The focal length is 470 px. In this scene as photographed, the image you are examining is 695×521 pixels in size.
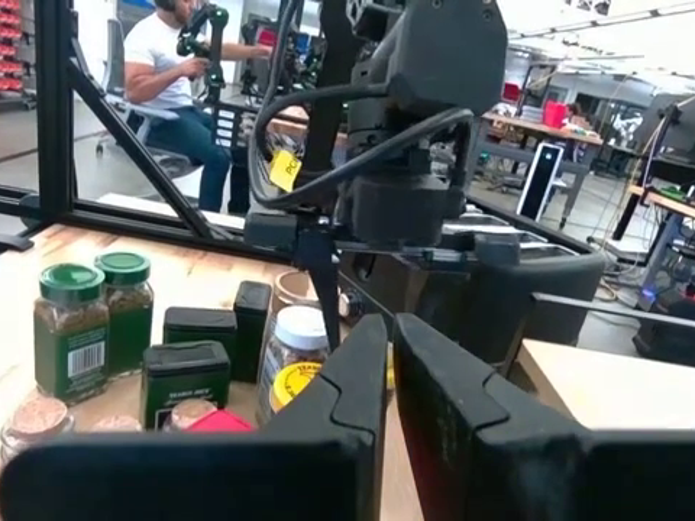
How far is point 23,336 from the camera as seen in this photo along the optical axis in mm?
442

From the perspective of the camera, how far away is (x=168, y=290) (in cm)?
58.3

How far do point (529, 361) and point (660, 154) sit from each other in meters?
3.748

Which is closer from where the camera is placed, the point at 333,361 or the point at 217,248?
the point at 333,361

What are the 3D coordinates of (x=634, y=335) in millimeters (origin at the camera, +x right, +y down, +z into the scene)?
(1675, 435, 2750)

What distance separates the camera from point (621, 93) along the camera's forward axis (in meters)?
4.140

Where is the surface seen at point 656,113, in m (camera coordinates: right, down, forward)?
(2.205, -1.048, 3.362)

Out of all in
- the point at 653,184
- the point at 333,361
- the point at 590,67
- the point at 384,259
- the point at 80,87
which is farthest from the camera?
the point at 590,67

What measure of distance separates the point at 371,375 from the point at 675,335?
292.4 cm

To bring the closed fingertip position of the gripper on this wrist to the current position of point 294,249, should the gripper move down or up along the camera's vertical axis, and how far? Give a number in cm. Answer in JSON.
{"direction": "up", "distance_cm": 2.5}

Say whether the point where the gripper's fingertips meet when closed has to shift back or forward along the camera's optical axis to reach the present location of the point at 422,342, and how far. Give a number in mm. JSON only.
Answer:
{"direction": "back", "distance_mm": 21}

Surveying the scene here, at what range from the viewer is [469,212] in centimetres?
63.1

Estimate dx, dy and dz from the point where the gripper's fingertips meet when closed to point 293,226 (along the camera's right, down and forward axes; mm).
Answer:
(-43, -40, 186)

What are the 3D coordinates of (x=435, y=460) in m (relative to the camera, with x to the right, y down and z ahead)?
(0.014, 0.032, 0.076)

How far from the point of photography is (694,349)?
96.41 inches

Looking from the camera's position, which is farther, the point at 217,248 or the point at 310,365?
the point at 217,248

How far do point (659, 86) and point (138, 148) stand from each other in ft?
15.184

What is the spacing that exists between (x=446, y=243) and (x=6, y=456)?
0.305m

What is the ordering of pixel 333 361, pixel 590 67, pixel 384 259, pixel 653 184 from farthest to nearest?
pixel 590 67
pixel 653 184
pixel 384 259
pixel 333 361

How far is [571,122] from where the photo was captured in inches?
167.91

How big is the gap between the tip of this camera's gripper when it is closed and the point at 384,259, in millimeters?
406

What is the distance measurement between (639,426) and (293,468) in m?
0.282

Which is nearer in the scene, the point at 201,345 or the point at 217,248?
the point at 201,345

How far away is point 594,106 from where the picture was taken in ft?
13.973

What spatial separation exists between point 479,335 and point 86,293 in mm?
333

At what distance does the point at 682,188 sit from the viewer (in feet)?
10.843

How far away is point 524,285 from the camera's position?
43.1cm
